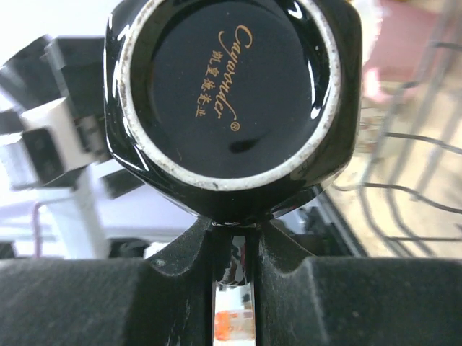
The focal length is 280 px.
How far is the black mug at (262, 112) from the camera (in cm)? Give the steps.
True size: about 8.0 cm
Edge pixels: (105, 112), (358, 112)
Size in the image = 358 - 105 = 253 px
Depth = focal length * true size / size in the image = 280 * 8.0 / 253 = 8.9 cm
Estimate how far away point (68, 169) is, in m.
0.248
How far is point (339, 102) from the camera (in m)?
0.084
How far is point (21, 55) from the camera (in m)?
0.264
